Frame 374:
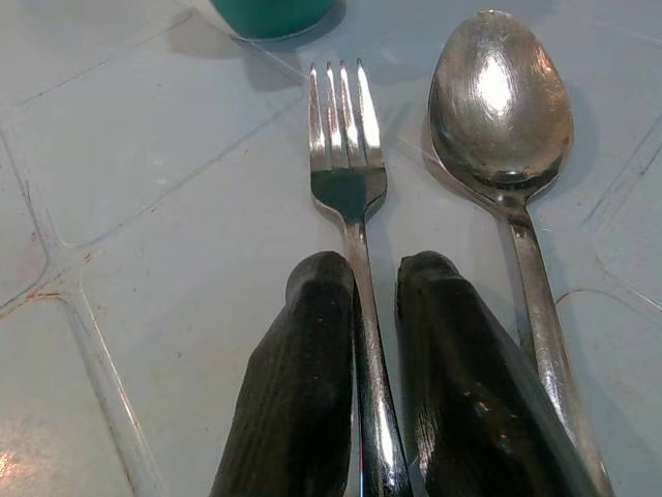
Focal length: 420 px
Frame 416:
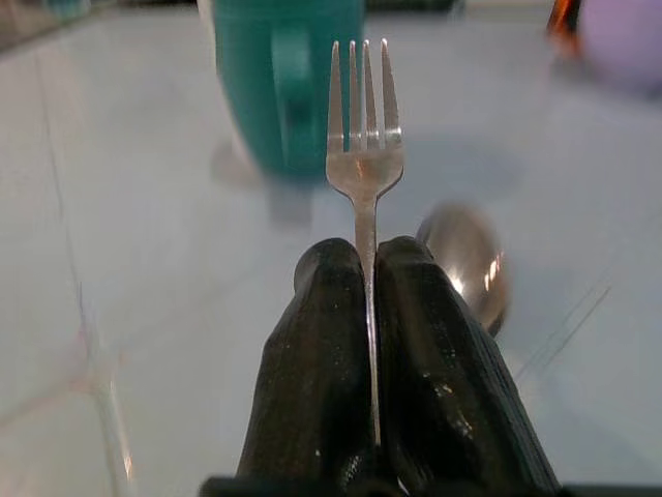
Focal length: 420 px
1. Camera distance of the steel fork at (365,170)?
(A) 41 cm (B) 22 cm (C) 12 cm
C
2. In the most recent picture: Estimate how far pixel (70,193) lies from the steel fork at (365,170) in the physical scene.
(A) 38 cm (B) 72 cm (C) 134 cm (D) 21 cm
D
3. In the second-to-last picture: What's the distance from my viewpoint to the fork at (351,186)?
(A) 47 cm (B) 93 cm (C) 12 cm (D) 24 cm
C
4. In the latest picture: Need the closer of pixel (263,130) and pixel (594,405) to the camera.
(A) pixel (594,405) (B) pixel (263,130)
A
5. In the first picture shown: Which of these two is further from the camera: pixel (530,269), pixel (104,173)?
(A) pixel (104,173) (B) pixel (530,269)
A
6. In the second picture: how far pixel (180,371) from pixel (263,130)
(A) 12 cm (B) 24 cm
A
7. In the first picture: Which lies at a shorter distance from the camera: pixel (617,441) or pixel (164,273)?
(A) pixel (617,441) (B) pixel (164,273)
A
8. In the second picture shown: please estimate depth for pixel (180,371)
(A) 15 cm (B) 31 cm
A
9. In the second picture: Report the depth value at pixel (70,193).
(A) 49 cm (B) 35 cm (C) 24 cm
C
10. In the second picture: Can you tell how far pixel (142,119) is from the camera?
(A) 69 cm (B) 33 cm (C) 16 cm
B
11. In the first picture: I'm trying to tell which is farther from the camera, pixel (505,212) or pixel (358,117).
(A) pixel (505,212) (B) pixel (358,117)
B
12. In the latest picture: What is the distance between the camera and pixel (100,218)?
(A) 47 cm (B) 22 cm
B
